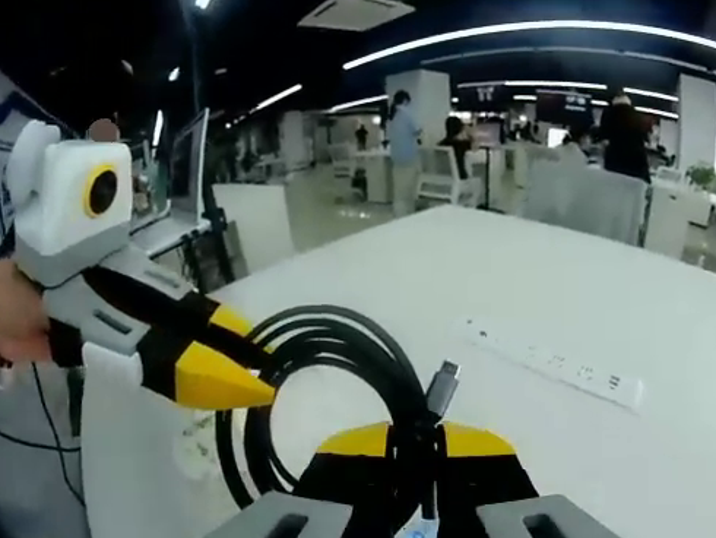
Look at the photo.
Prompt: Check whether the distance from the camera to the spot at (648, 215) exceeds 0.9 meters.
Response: Yes.

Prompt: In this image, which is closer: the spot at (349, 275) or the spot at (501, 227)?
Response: spot at (349, 275)

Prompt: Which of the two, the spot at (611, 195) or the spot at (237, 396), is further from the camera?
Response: spot at (611, 195)

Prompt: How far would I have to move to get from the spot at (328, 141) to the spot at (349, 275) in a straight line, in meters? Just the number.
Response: 5.287

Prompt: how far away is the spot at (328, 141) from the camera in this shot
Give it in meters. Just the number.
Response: 5.334

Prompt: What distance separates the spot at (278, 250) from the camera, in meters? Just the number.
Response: 2.193

